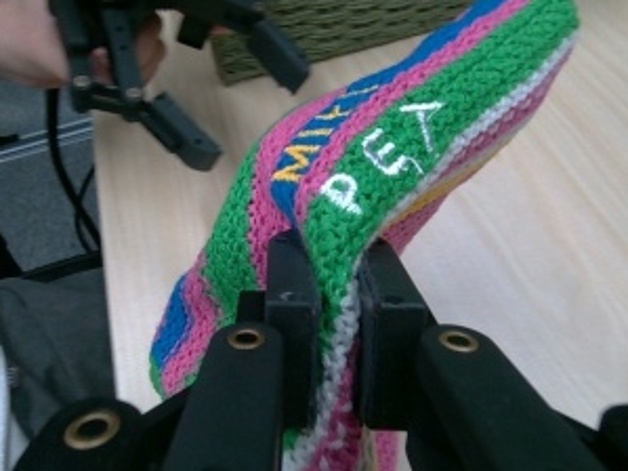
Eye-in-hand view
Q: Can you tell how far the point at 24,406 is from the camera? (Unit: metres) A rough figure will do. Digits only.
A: 0.31
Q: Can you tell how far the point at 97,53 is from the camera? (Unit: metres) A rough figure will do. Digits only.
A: 0.21
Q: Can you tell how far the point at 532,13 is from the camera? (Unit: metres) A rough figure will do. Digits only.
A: 0.09
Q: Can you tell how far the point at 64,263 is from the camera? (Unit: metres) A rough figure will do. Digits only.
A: 0.51
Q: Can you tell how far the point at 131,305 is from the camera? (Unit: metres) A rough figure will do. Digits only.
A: 0.26
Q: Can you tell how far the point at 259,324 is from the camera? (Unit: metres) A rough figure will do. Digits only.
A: 0.07
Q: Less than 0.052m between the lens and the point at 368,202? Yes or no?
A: No.
